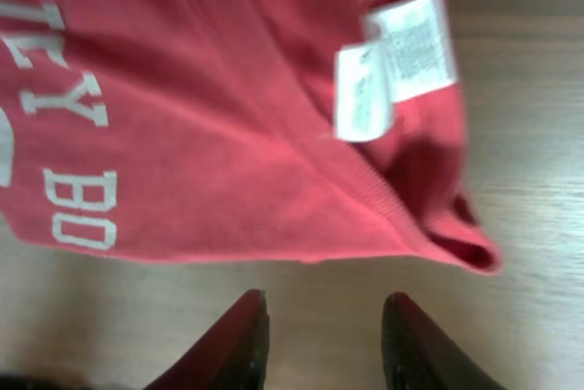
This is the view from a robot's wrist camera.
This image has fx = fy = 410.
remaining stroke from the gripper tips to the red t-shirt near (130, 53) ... 11.8cm
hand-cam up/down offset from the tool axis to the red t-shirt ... 3.8cm up
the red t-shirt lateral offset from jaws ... 9.0cm left
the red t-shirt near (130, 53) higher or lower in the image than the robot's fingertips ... higher
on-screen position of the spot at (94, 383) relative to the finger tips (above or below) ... below
